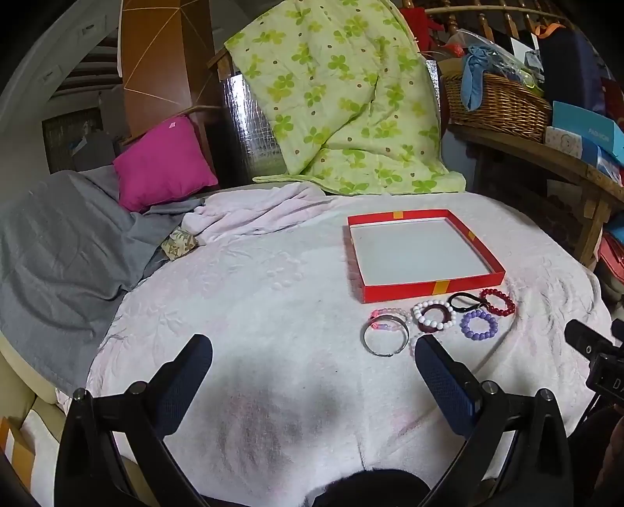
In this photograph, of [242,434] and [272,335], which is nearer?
[242,434]

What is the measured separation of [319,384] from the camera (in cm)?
26.4

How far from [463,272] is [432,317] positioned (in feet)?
0.430

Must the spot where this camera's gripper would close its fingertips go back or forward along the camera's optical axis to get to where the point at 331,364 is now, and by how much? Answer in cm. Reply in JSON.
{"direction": "forward", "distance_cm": 15.5}

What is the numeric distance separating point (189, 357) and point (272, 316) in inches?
11.36

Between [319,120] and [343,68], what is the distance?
0.277 m

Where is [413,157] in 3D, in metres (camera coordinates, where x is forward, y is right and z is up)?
(0.852, 0.423, 0.457)

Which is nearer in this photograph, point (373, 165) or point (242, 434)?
point (242, 434)

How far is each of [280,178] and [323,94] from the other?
42.1 centimetres

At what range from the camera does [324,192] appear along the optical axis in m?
0.818

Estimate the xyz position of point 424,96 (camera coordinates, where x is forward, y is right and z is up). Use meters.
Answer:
(0.780, 0.503, 0.766)

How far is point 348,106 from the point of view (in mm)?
822

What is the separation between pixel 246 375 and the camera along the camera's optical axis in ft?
0.941

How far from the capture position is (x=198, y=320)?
1.259 ft

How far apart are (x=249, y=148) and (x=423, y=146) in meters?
0.811

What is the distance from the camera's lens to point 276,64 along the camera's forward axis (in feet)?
2.499

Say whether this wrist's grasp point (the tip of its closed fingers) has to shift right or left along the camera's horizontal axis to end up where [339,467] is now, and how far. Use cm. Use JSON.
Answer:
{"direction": "right", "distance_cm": 2.9}

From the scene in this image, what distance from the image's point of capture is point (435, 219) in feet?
1.774

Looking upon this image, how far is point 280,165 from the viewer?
103.8cm

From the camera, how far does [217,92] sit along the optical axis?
2.868ft

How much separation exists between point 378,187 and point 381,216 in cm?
28.3

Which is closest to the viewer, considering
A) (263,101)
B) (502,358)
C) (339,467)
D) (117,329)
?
(339,467)

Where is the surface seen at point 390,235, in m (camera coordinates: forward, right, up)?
(0.509, 0.176, 0.072)

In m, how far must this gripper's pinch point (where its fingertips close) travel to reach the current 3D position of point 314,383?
0.172

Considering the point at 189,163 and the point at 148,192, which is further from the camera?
the point at 189,163

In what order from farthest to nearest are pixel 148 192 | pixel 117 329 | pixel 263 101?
pixel 263 101 → pixel 148 192 → pixel 117 329

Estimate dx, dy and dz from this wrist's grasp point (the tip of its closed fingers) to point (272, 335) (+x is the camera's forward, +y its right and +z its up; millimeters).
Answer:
(207, -57, -64)
